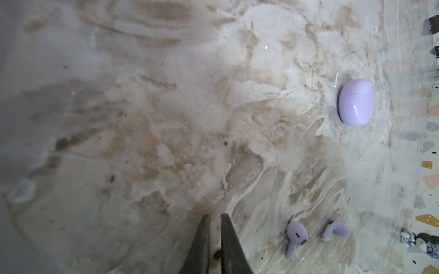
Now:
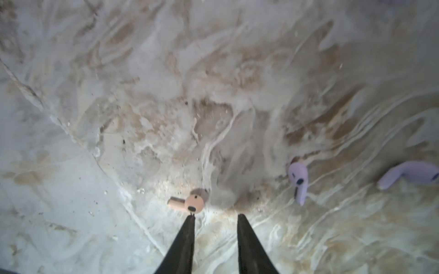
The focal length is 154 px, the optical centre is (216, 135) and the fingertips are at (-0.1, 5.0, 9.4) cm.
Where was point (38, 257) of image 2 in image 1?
out of view
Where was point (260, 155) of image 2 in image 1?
[272, 213]
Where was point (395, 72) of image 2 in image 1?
[336, 163]
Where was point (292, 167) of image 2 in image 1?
[294, 227]
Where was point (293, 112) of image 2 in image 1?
[297, 177]
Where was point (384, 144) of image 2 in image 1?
[327, 208]
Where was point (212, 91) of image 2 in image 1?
[252, 139]
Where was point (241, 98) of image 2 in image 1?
[271, 154]
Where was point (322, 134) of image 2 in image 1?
[306, 198]
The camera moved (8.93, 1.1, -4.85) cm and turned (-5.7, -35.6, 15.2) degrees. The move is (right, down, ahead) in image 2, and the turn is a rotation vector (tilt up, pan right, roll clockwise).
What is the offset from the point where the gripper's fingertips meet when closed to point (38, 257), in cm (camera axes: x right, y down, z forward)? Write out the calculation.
In image 1: out of view, so can't triangulate
Depth by eye ≈ 15.6 cm
Right of the camera ≈ -18.1 cm
Down from the camera ≈ 11.7 cm
Offset = (right, down, depth) - fingertips = (-18.1, 11.7, 15.6) - (-0.1, 5.0, 9.4) = (-18.0, 6.7, 6.2) cm
Would closing now pinch that exact spot? no
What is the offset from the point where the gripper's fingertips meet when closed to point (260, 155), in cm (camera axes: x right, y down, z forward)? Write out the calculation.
In image 1: (272, 213)
Lens distortion: small
Without the rotation = (272, 213) rotated by (5.7, 35.6, -15.2) degrees = (468, 196)
Parallax in x = 468 - 260 = 208 px
Pixels from centre = 468 - 216 = 252 px
Depth = (focal length · move right - pixels from centre · move ahead) / parallax = (154 · 8.93 - 252 · (-4.85)) / 208 = (1375.22 - (-1222.2)) / 208 = 2597.42 / 208 = 12.5 cm
Right of the camera = (x - centre x) · depth / focal length = (260 - 216) · 12.5 / 154 = 3.6 cm
Down from the camera = (y - centre y) · depth / focal length = (155 - 135) · 12.5 / 154 = 1.6 cm
Offset = (right, down, depth) - fingertips = (3.6, 1.6, 12.5) - (-0.1, 5.0, 9.4) = (3.7, -3.4, 3.1) cm
Would closing now pinch that exact spot? no
